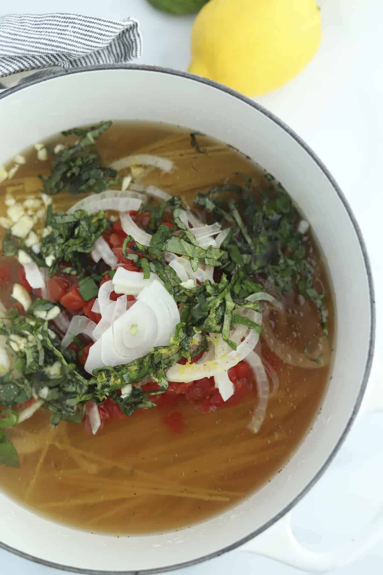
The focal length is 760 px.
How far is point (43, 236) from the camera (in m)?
0.489
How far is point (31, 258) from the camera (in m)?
0.487
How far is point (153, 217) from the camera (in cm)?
48.8
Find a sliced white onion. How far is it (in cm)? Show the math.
Pixel: (214, 364)
Edges: (168, 380), (257, 342)
Size in the image = √((257 − 168)² + (380 − 342)²) = 97 px
True size ≈ 5.8 cm
Distance = focal length × true size ÷ size in the image = 760 × 5.8 ÷ 97 = 45.4 cm
